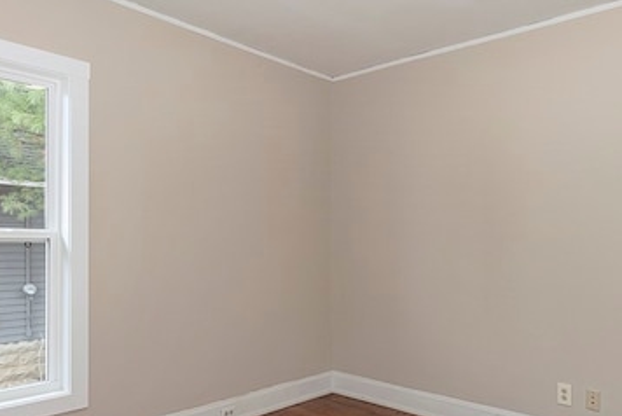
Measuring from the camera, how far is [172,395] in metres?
3.27

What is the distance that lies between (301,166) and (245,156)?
22.5 inches

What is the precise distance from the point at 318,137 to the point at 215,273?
4.85 feet

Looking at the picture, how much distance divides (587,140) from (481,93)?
0.78 metres

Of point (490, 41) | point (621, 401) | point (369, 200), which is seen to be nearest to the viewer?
point (621, 401)

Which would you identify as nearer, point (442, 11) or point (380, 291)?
point (442, 11)

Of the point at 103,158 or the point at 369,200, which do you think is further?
the point at 369,200

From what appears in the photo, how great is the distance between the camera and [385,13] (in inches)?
127

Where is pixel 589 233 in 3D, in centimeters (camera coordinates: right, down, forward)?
(162, 15, 301)

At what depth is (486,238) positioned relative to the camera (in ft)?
11.3

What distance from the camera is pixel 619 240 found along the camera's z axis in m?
2.90

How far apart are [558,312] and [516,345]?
1.15 ft

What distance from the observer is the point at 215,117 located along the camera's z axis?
363 centimetres

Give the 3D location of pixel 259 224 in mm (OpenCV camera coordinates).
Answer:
(-369, 130, 3887)

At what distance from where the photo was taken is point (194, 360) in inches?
134

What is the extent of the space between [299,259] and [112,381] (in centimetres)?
166

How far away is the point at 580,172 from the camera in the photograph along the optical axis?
3.06 meters

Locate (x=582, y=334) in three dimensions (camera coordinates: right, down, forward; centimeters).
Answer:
(160, 74, 300)

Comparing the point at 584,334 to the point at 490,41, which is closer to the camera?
the point at 584,334

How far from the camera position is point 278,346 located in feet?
12.9

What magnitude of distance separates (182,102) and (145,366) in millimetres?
1641

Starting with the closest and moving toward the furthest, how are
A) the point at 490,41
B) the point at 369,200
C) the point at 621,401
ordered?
the point at 621,401 → the point at 490,41 → the point at 369,200

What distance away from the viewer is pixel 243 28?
139 inches
